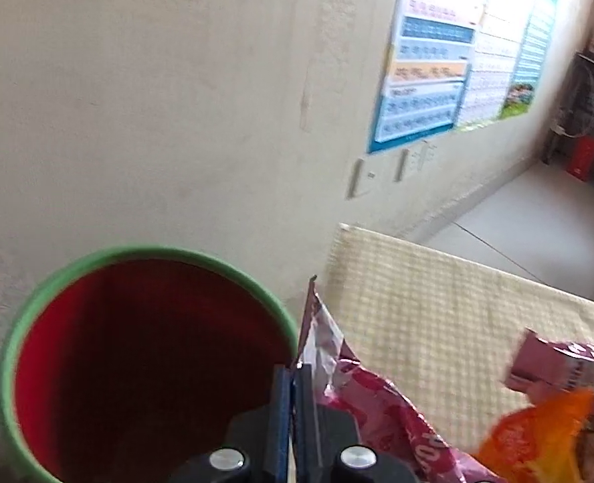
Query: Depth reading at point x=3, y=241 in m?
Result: 0.367 m.
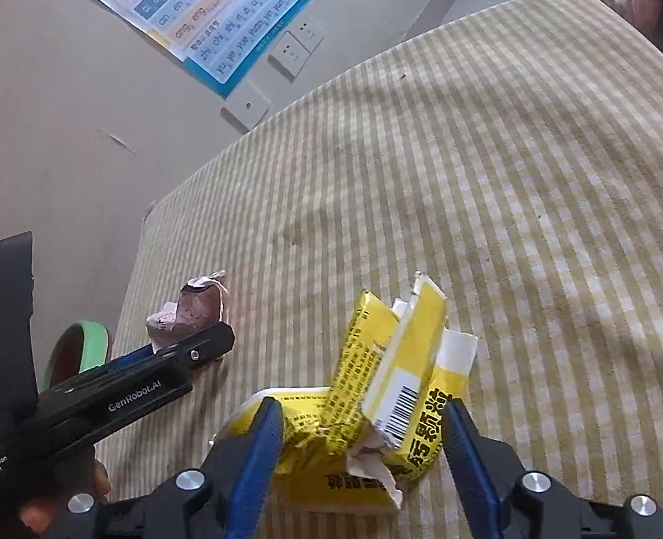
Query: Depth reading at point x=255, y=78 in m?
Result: 0.754 m.
